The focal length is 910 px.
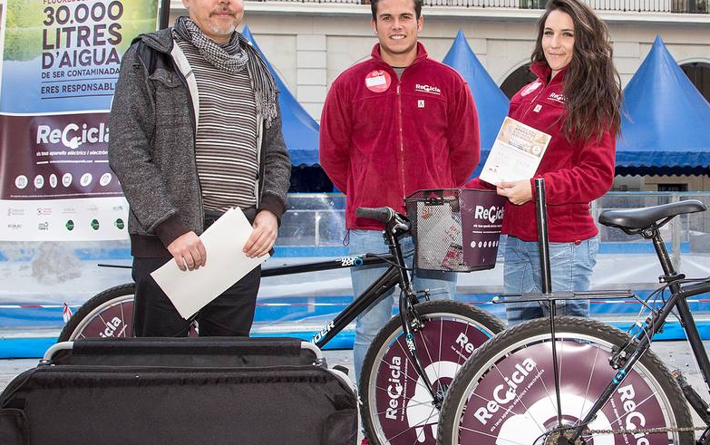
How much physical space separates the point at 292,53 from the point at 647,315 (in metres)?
18.8

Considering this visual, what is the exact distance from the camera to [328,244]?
823cm

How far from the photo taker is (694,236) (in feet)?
27.3

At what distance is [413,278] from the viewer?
12.6 feet

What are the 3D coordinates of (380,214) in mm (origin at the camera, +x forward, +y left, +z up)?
(3386, -96, 29)

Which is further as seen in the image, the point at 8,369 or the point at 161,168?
the point at 8,369

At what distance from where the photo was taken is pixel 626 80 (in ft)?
68.9

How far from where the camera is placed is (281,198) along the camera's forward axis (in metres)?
3.38

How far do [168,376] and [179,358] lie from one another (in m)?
0.11

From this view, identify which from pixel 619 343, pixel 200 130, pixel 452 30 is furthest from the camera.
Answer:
pixel 452 30

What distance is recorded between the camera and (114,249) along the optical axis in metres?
8.47

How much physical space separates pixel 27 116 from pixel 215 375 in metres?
3.47

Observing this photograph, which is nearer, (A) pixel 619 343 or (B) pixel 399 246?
(A) pixel 619 343

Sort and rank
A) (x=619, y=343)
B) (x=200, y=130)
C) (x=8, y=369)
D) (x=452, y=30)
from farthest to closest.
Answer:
(x=452, y=30)
(x=8, y=369)
(x=200, y=130)
(x=619, y=343)

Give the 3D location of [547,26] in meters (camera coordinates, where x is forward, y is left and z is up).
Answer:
(3.45, -0.73, 0.74)

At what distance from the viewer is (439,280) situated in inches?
152

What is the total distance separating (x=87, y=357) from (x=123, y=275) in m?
5.74

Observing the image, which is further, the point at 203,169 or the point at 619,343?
the point at 203,169

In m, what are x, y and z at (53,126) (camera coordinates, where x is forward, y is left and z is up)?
(5.33, 1.65, 0.52)

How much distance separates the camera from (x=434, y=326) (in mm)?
3509

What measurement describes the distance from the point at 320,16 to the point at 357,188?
1740cm

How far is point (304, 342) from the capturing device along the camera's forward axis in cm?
253

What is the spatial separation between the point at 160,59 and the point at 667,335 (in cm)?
475
